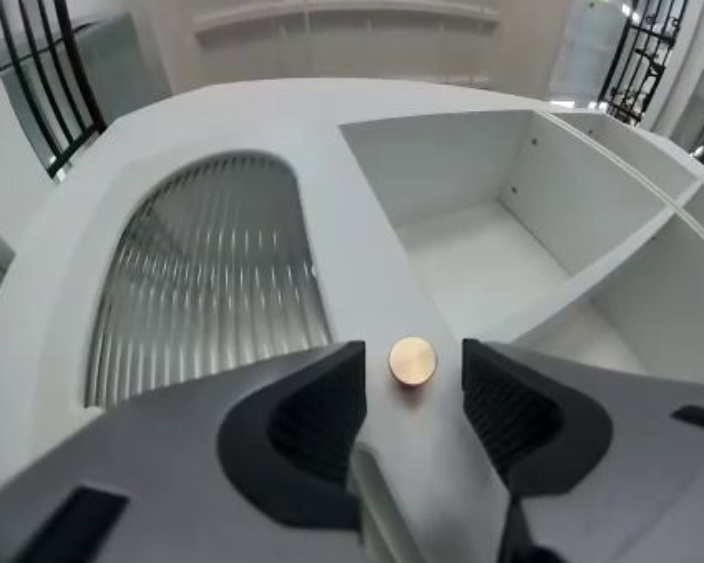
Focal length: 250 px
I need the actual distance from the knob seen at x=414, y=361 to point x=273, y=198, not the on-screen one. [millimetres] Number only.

183

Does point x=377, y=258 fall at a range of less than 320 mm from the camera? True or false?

True

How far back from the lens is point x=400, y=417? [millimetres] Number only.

114

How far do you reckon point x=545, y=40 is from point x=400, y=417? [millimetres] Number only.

5493

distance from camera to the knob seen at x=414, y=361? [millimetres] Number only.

107

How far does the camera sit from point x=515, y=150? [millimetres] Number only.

396

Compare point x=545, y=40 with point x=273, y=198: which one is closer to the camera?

point x=273, y=198

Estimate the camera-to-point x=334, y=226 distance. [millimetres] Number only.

181

